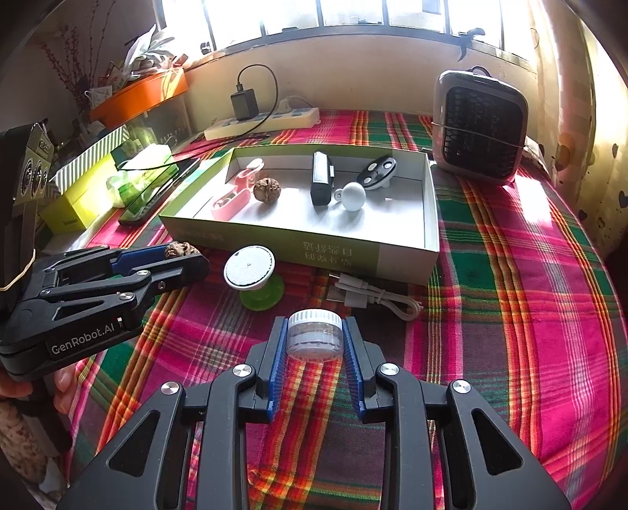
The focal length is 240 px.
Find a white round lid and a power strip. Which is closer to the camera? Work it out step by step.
White round lid: at (249, 266), depth ~ 14.7 cm
Power strip: at (302, 117), depth ~ 39.0 cm
Compare the depths: 14.7 < 39.0
Answer: white round lid
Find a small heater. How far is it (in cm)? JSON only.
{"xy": [481, 114], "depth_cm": 17.4}
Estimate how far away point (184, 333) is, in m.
0.16
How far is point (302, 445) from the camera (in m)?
0.10
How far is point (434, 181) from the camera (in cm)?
24.2
